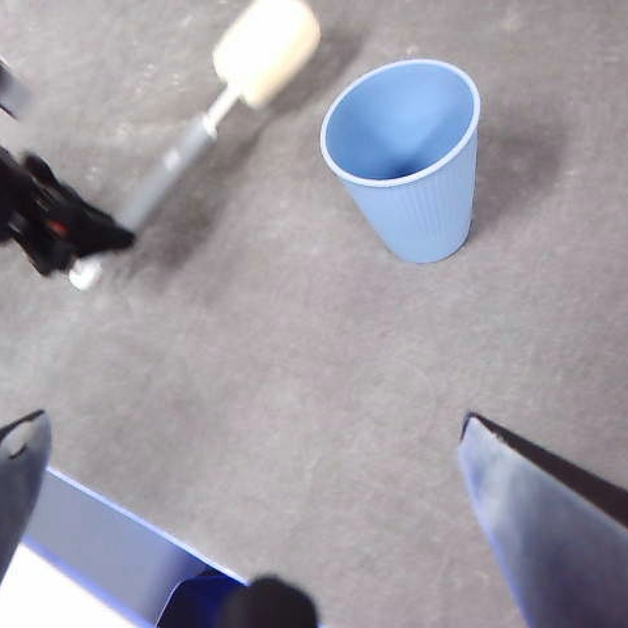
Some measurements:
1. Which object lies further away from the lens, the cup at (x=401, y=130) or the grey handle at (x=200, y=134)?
grey handle
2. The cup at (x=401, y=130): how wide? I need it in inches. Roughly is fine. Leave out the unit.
3
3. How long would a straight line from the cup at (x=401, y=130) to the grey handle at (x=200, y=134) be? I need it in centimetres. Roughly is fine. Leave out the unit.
18
